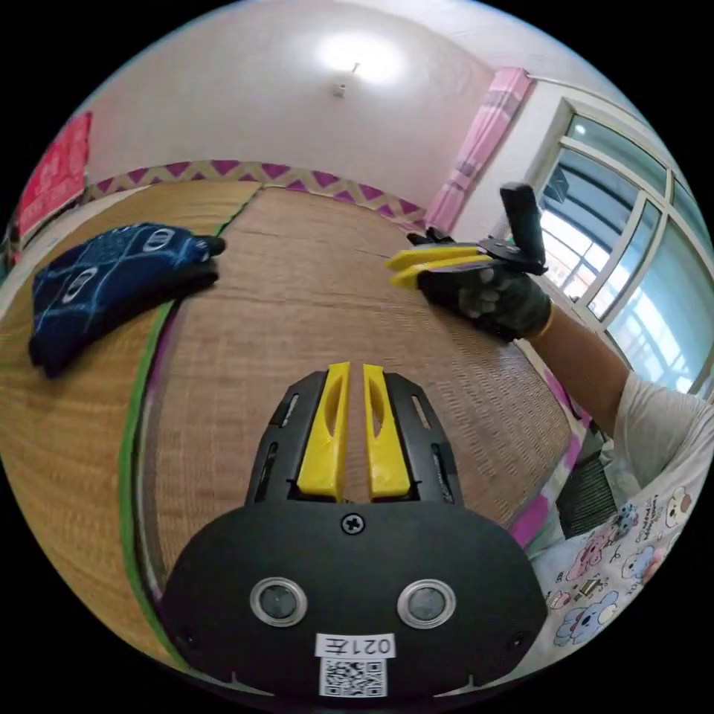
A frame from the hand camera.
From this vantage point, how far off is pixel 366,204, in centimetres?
Roughly 162.1 centimetres.

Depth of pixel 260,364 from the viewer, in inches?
Roughly 10.7 inches.

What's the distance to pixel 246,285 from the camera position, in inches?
Roughly 14.3 inches.

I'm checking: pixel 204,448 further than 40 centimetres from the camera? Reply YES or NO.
NO.

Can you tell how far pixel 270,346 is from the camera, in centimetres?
Roughly 29.7 centimetres.

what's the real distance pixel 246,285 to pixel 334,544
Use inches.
Roughly 17.2 inches.

